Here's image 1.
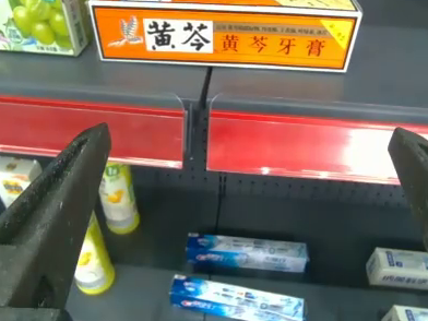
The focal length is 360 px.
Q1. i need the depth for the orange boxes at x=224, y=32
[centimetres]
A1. About 25.0cm

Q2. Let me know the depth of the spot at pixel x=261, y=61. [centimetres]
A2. About 26.1cm

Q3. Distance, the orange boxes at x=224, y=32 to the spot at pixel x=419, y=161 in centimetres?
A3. About 18.0cm

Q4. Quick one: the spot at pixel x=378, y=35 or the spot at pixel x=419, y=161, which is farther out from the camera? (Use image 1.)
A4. The spot at pixel x=378, y=35

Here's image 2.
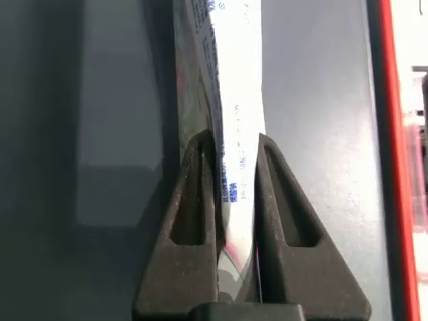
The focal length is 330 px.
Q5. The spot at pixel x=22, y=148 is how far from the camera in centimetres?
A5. About 16.2cm

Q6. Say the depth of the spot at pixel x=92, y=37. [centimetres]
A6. About 16.9cm

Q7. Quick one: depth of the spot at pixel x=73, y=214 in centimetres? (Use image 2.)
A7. About 15.4cm

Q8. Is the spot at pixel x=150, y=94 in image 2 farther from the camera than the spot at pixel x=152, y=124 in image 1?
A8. Nope

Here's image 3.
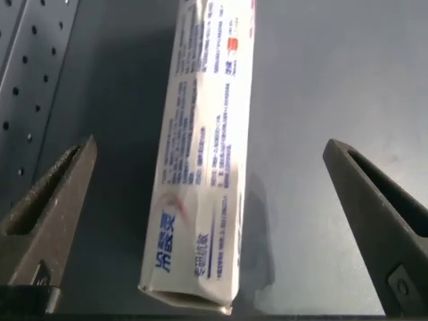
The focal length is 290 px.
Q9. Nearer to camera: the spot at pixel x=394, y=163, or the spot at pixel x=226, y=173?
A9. The spot at pixel x=226, y=173

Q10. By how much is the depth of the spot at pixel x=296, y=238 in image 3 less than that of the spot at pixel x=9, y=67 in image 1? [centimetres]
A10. 8.2cm

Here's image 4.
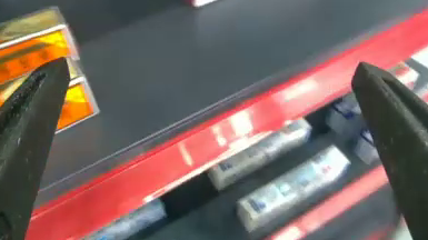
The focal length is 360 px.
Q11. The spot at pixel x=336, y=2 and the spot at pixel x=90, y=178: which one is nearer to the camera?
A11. The spot at pixel x=90, y=178

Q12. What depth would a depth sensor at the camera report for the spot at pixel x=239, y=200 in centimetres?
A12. About 70.6cm

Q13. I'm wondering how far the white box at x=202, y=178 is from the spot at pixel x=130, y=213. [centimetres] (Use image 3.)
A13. About 8.2cm

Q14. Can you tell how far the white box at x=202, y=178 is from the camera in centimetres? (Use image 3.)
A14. About 12.9cm

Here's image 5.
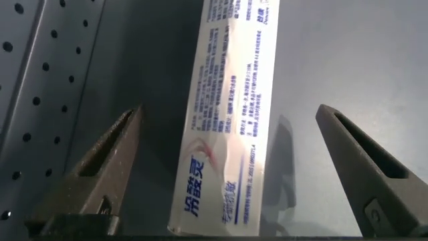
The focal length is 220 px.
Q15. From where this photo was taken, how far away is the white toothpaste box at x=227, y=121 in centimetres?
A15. About 9.8cm

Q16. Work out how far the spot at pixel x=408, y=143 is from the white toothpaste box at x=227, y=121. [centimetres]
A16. About 12.7cm

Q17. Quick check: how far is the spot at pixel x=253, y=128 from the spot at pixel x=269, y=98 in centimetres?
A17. About 1.8cm

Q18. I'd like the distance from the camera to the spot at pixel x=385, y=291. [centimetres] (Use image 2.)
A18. About 14.4cm

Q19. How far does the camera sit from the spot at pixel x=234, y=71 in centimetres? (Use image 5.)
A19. About 10.1cm

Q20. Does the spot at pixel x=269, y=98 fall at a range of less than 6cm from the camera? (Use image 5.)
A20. Nope

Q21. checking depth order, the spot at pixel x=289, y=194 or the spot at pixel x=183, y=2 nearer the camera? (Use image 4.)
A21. The spot at pixel x=183, y=2

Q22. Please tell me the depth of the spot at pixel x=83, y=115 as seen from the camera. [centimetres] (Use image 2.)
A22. About 16.2cm

